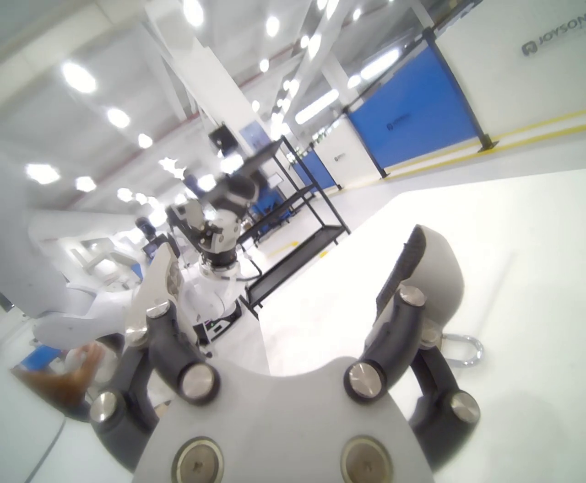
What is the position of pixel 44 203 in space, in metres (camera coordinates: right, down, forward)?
(-4.669, -0.589, 3.969)

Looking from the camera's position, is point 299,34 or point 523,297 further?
point 299,34

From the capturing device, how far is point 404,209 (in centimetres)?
59.1

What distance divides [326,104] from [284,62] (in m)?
1.291

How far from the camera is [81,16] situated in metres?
1.741

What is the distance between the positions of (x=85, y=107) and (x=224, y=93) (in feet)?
7.220

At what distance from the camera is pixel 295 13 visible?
11.674 ft

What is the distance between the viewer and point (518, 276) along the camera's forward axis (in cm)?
24.5

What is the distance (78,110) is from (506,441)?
4.619 metres

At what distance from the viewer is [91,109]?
3051 mm

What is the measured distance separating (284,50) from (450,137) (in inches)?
149.09

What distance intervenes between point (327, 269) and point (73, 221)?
20.266 ft

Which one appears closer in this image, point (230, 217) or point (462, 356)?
point (462, 356)

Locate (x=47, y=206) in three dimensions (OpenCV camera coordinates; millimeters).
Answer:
(-4733, -541, 4091)

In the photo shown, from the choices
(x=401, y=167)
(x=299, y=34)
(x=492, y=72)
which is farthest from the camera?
(x=299, y=34)

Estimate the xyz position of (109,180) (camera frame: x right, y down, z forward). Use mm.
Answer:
(-3868, -1163, 4676)

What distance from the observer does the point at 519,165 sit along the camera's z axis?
138.0 centimetres

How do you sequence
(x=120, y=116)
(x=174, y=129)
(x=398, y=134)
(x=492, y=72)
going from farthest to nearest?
1. (x=174, y=129)
2. (x=120, y=116)
3. (x=398, y=134)
4. (x=492, y=72)

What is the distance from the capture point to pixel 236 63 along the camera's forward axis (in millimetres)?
3847

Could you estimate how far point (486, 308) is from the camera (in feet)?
0.795

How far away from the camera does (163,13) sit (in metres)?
2.003

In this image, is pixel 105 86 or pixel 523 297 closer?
pixel 523 297

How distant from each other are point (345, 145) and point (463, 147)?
65.92 inches
